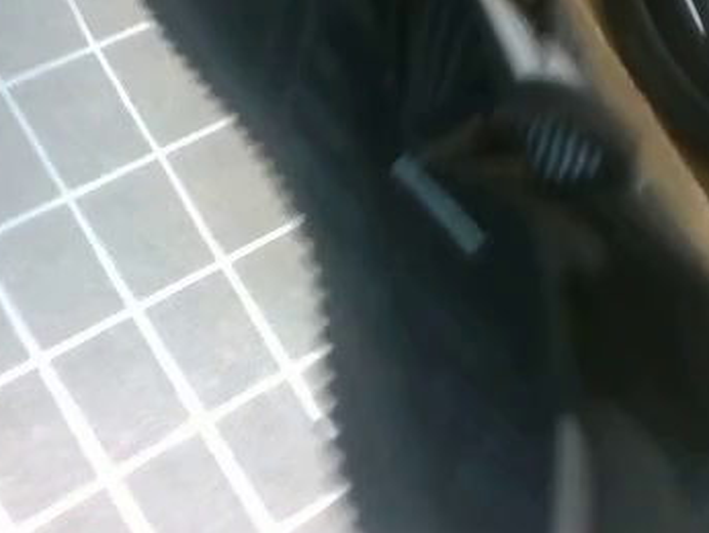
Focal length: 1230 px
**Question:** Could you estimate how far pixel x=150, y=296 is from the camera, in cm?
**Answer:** 44.7 cm

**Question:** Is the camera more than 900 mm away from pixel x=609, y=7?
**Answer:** no

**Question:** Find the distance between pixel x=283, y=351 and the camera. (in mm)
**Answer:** 458 mm

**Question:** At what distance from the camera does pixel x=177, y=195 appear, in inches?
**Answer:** 18.1 in

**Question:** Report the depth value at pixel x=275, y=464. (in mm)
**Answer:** 446 mm

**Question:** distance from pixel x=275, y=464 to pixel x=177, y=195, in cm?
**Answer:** 10.6 cm

